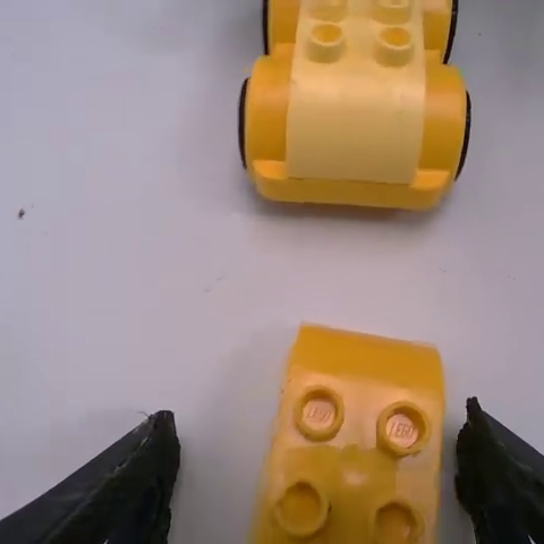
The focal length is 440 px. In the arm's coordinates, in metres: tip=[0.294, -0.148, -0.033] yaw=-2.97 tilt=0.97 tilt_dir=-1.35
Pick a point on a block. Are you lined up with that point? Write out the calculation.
Block: at (358, 483)
Spot straight below the gripper: (315, 436)
Error right in the image ≈ 0.008 m
Error up in the image ≈ -0.010 m
Image right, in the arm's axes = (cos(yaw), sin(yaw)) = (cos(-2.97), sin(-2.97)) = (-0.985, -0.171)
Image up, in the arm's axes = (-sin(yaw), cos(yaw)) = (0.171, -0.985)
Move = error right × image right + error up × image up = 0.008 × (-0.985, -0.171) + (-0.010) × (0.171, -0.985) = (-0.010, 0.008) m
Goal = tip + move = (0.294, -0.148) + (-0.010, 0.008) = (0.284, -0.140) m
Distance to move = √((-0.010)² + 0.008²) = 0.013 m
Lined up (within 0.02 m)? 0.013 < 0.02, so yes
